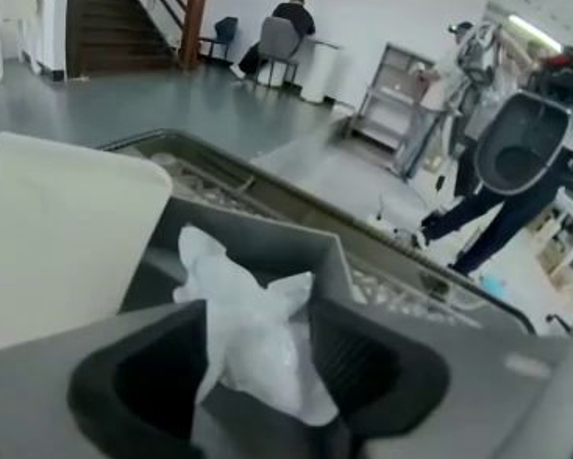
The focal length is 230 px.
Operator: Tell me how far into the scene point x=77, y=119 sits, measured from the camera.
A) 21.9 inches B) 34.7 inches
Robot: B) 34.7 inches
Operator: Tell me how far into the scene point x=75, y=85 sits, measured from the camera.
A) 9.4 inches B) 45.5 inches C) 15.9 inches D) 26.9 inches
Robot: B) 45.5 inches
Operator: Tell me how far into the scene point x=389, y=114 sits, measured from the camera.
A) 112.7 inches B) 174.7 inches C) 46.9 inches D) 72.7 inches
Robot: A) 112.7 inches
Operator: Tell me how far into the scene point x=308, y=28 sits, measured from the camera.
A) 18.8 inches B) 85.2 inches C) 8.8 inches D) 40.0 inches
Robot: B) 85.2 inches
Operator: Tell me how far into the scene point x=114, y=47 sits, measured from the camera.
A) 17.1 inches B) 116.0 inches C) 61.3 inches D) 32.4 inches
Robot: C) 61.3 inches
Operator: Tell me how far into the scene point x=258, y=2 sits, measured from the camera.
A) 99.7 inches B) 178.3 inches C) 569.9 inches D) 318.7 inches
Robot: A) 99.7 inches
